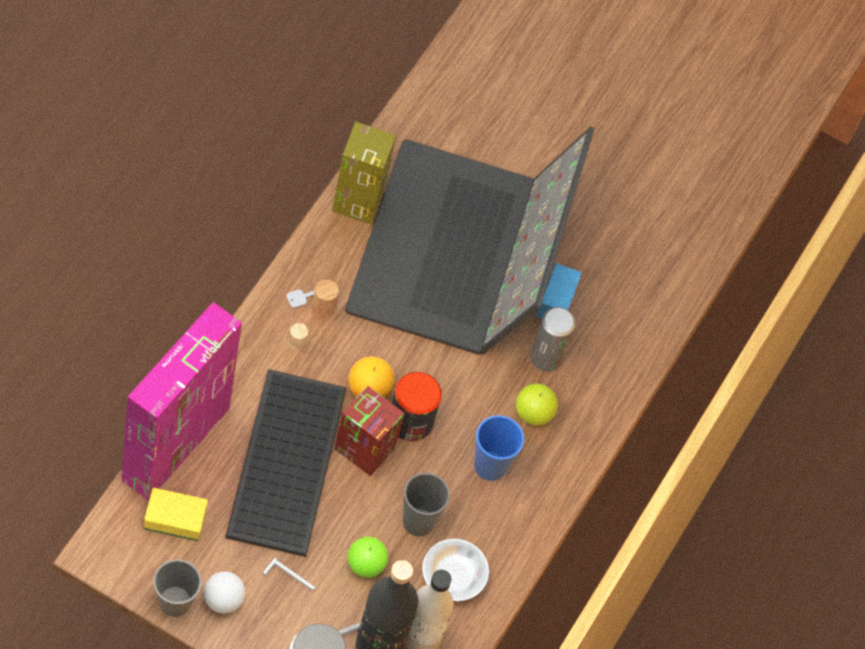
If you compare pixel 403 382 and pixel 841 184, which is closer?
pixel 403 382

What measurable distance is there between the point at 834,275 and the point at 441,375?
3.843 feet

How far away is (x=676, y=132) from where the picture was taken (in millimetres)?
5033

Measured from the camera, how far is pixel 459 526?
4.64 m

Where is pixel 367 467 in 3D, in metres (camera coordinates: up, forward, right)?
(-0.226, 4.640, -0.103)

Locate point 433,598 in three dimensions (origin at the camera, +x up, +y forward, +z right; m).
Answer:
(-0.408, 4.371, 0.002)

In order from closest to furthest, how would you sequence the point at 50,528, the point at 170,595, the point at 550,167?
the point at 170,595 < the point at 550,167 < the point at 50,528

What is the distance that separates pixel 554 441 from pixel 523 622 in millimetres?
758

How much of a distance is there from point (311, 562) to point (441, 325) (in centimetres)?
47.2

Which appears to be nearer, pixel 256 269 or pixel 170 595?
pixel 170 595

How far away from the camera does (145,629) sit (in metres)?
5.30

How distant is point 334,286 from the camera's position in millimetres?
4731

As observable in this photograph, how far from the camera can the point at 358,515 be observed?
182.09 inches

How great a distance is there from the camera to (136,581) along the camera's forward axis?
4.53 metres

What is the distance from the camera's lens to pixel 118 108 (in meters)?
5.80

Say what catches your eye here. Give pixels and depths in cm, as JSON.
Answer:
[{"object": "can", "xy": [417, 405], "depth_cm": 460.5}, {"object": "bowl", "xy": [459, 565], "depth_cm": 460.2}]

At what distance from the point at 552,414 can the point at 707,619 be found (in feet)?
2.96

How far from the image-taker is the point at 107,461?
5440 mm
